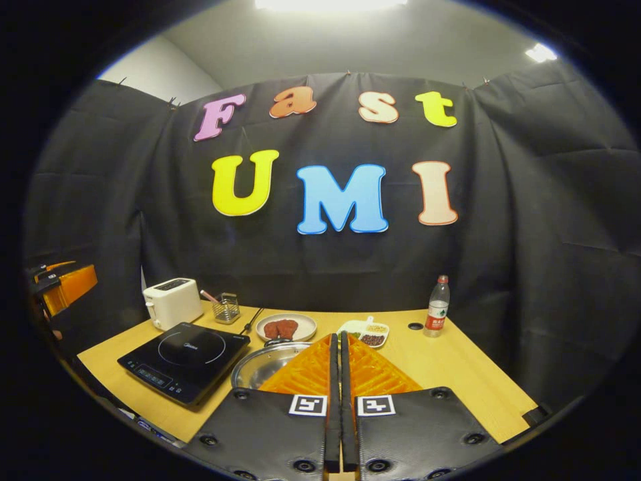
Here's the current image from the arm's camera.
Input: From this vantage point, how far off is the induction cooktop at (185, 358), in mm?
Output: About 375 millimetres
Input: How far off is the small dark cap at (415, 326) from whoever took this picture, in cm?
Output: About 64.6 centimetres
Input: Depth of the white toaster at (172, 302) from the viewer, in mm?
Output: About 582 millimetres
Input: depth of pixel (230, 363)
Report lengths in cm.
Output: About 40.9 centimetres
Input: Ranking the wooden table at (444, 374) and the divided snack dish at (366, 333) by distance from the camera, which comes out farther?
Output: The divided snack dish
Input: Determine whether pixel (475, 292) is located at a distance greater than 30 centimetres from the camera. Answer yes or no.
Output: Yes
